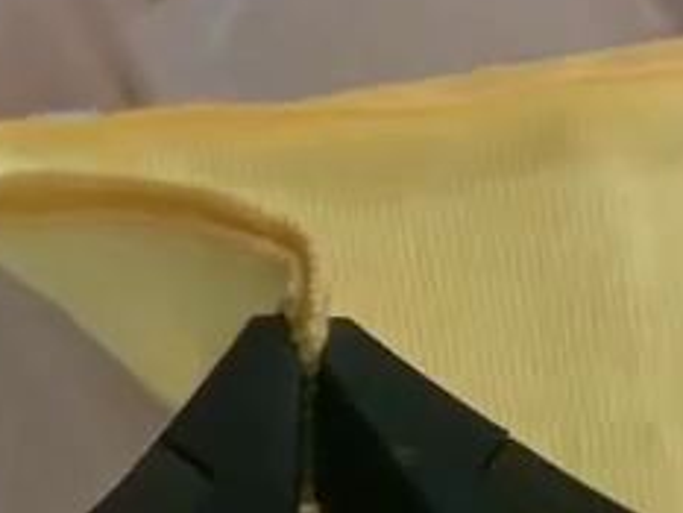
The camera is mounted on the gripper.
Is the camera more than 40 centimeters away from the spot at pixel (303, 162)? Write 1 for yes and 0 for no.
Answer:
0
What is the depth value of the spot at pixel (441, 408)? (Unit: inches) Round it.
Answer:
3
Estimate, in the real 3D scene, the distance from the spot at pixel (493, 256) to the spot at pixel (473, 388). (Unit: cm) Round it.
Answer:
3
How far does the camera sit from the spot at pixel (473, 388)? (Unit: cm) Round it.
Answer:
19
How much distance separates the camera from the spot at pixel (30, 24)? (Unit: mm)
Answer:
207
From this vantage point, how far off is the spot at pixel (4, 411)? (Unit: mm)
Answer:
199
